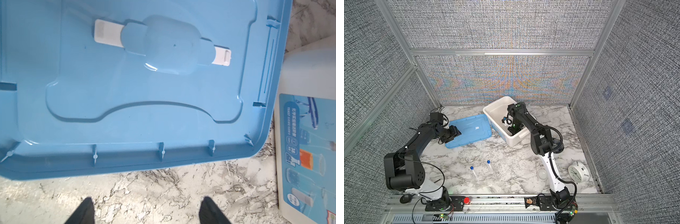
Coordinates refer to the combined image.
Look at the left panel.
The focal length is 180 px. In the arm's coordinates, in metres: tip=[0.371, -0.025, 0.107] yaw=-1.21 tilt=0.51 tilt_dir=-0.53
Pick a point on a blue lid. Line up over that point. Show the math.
Blue lid: pixel (132, 81)
Going straight down, the gripper lands at: (106, 145)
Error right in the picture ≈ 0.028 m
Error up in the picture ≈ 0.061 m
Picture right, in the arm's axes = (cos(yaw), sin(yaw)) = (cos(-1.21), sin(-1.21)) = (0.353, -0.936)
Picture up, in the arm's axes = (-sin(yaw), cos(yaw)) = (0.936, 0.353)
Move = error right × picture right + error up × picture up = 0.028 × (0.353, -0.936) + 0.061 × (0.936, 0.353) = (0.067, -0.005) m
Goal = tip + move = (0.371, -0.025) + (0.067, -0.005) = (0.438, -0.030) m
Length of the move = √(0.067² + (-0.005)²) = 0.067 m
Already lined up (within 0.02 m)? 0.067 ≥ 0.02, so no
